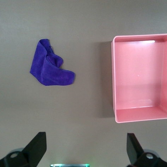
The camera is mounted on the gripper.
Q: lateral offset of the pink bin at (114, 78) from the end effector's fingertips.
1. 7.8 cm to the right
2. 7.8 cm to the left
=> 1
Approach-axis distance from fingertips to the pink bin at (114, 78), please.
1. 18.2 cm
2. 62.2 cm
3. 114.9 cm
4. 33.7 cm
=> 4
